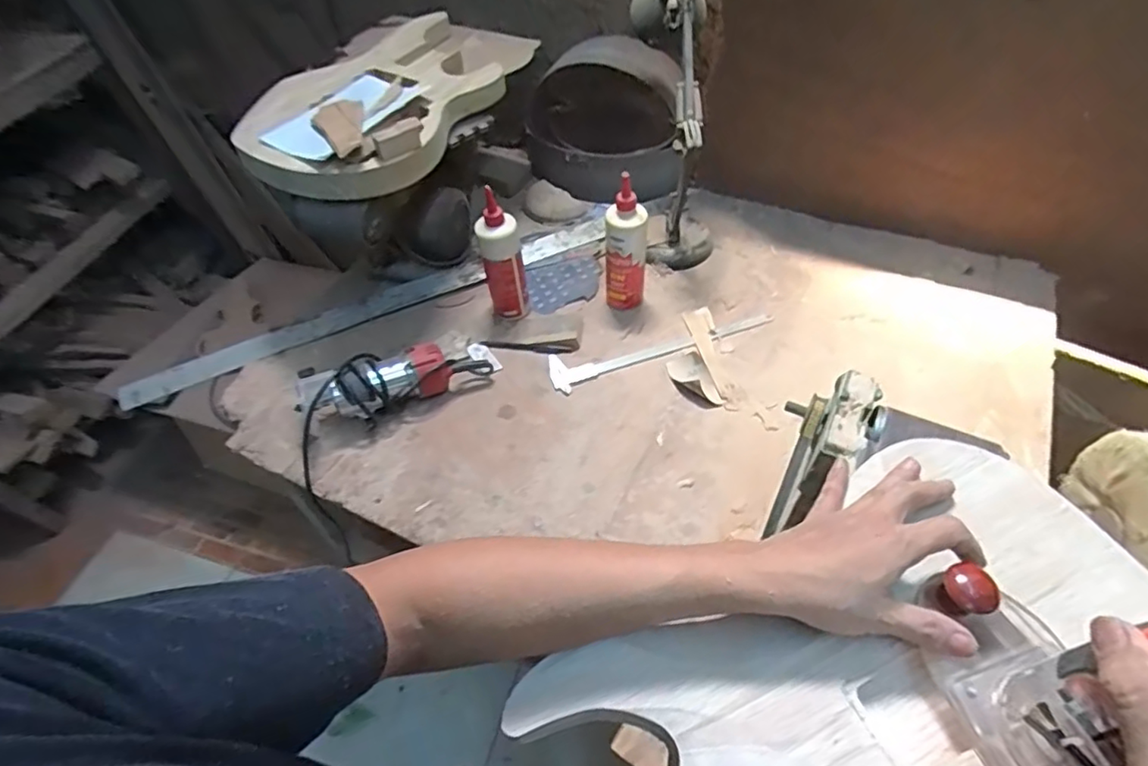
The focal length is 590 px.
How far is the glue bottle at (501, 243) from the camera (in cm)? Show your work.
Edge pixels: (488, 185), (512, 319)
True size ≈ 22.1 cm
Size in the image = √((512 - 488)² + (319 - 185)²) = 136 px
Depth = focal length × true size / size in the image = 590 × 22.1 / 136 = 95.9 cm
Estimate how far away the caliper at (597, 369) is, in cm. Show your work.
Edge pixels: (548, 364), (771, 322)
True size ≈ 37.8 cm
Size in the image = √((771 - 548)² + (364 - 322)²) = 227 px
Depth = focal length × true size / size in the image = 590 × 37.8 / 227 = 98.2 cm
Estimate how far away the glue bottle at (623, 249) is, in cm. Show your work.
Edge pixels: (628, 172), (624, 310)
True size ≈ 22.6 cm
Size in the image = √((628 - 624)² + (310 - 172)²) = 138 px
Depth = focal length × true size / size in the image = 590 × 22.6 / 138 = 96.6 cm
